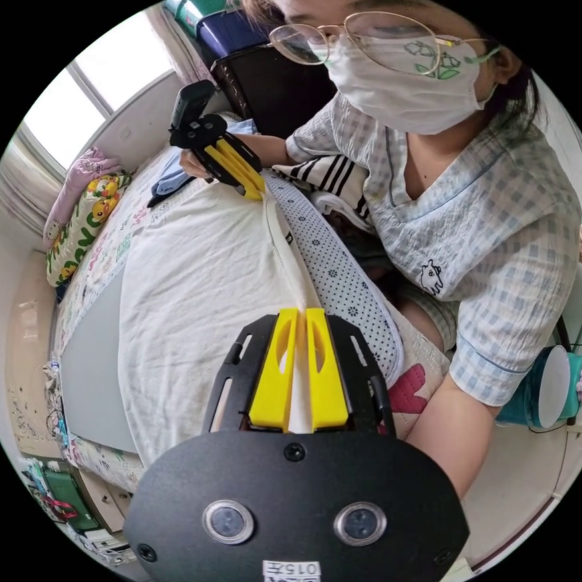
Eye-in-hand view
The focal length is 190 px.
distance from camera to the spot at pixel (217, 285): 0.370 m.
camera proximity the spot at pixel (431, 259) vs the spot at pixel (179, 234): The spot at pixel (431, 259).
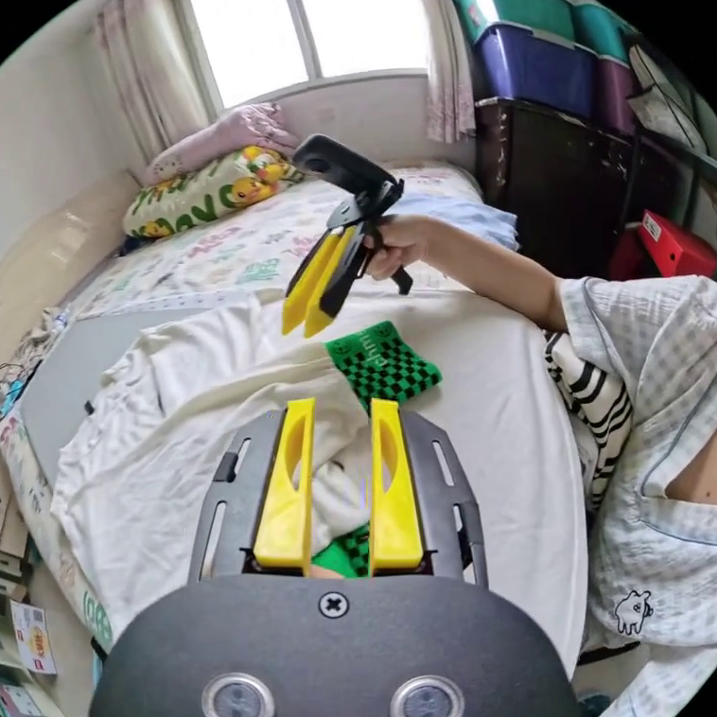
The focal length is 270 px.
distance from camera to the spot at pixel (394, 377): 0.410 m.
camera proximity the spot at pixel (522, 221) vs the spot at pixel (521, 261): The spot at pixel (521, 261).
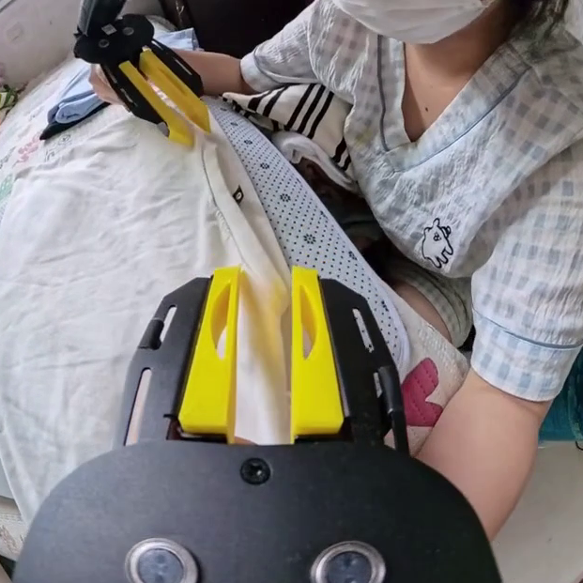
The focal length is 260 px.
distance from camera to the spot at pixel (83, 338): 0.269 m.
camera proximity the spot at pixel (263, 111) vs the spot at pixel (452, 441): The spot at pixel (452, 441).
